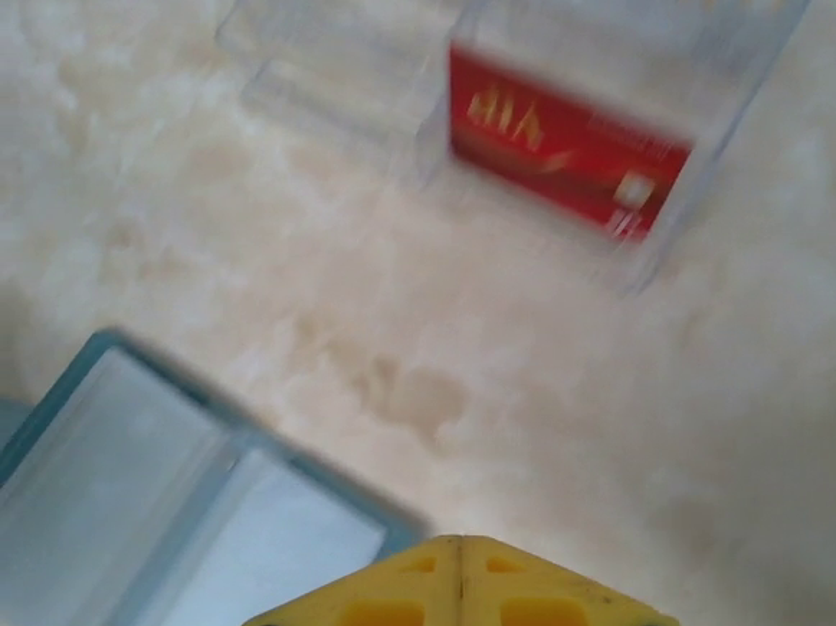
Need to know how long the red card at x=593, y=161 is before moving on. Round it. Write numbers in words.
Eight centimetres
